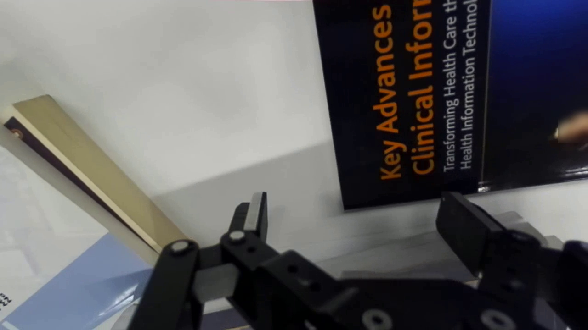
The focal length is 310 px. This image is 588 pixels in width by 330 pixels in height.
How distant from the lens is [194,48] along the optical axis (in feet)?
0.533

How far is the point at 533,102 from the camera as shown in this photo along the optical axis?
0.149 metres

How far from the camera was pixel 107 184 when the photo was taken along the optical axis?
0.182 metres

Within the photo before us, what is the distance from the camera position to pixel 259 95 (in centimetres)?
17.0

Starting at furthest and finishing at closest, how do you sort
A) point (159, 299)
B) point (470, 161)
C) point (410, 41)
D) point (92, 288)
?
point (92, 288) > point (470, 161) > point (410, 41) > point (159, 299)

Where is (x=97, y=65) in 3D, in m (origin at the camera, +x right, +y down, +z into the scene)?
(-0.104, -0.054, 0.170)

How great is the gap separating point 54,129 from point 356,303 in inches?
7.11

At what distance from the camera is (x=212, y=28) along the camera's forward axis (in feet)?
0.518

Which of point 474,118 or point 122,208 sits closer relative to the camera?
point 474,118

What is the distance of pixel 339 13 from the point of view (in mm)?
139

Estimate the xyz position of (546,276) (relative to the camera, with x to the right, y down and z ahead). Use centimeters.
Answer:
(8.9, 3.9, 10.9)

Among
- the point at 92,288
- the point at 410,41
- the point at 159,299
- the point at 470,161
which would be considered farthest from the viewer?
the point at 92,288

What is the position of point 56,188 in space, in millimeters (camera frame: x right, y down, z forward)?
(-123, 12, 166)

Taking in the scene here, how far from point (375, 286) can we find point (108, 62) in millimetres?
171

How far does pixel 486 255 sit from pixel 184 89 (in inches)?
6.35

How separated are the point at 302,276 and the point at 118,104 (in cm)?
15.0

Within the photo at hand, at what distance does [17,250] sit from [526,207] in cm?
30.4

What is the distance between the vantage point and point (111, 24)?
0.161 meters

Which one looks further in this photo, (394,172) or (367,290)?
(394,172)

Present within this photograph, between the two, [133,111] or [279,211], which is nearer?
[133,111]

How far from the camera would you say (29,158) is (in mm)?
163

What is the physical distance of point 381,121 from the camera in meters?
0.158

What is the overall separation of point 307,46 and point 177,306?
129 mm
